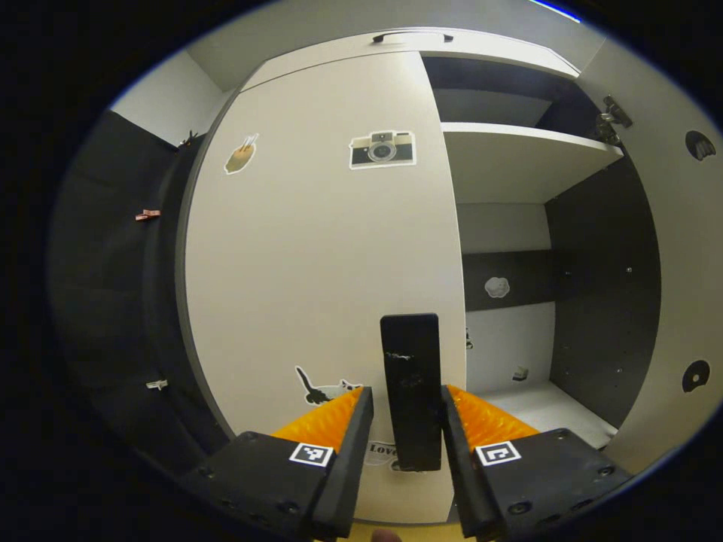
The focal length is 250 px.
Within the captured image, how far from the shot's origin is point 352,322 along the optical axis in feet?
0.533

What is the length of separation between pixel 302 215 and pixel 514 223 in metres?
0.432

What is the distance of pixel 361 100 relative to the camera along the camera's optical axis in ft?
0.566

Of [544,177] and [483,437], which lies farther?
[544,177]

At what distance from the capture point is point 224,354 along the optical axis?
18.9cm

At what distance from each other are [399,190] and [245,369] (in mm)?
212

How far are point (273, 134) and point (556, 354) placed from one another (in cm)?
63.6

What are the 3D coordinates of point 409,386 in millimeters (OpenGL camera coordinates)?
(24, -71, -115)

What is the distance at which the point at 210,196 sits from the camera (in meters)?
0.200

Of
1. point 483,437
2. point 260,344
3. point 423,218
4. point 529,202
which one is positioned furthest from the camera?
point 529,202

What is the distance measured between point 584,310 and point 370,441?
15.69 inches

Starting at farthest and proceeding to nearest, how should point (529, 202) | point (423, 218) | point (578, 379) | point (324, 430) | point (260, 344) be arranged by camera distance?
point (529, 202)
point (578, 379)
point (260, 344)
point (423, 218)
point (324, 430)

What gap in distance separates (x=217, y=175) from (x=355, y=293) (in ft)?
0.663

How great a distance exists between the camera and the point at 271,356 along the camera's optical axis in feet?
0.581

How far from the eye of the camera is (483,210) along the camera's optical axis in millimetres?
431

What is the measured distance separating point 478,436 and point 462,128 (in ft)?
0.916

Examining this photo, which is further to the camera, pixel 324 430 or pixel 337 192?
pixel 337 192

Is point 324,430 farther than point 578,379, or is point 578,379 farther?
point 578,379

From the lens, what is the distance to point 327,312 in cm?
16.7

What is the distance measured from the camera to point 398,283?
156 mm

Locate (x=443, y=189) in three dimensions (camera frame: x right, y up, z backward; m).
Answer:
(0.055, 0.065, -0.151)

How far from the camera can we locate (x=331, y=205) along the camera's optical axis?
0.169m

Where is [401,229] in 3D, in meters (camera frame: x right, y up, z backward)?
(0.026, 0.031, -0.157)
